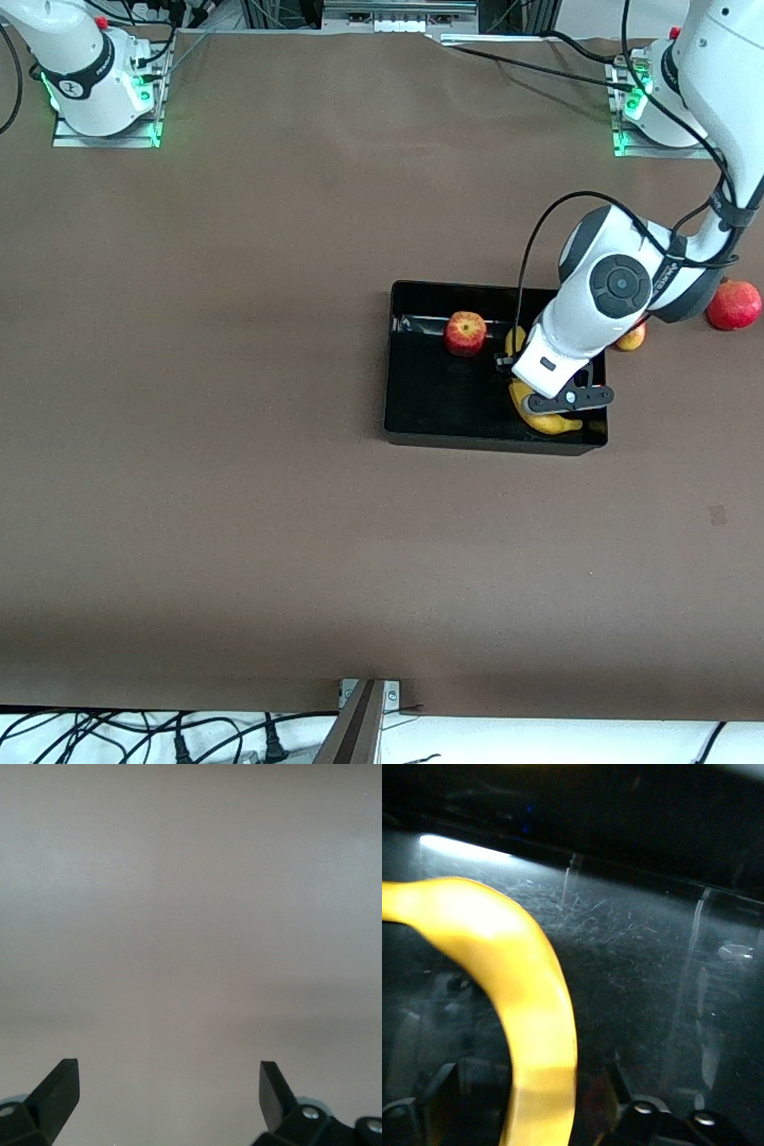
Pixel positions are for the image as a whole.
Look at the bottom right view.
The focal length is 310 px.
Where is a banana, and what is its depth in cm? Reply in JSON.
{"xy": [524, 1011], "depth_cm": 14.0}
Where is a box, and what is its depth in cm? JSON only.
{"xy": [675, 1003], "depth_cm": 18.6}
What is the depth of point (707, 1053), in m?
0.195
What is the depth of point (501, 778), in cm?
9.4
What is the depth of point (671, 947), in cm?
17.8
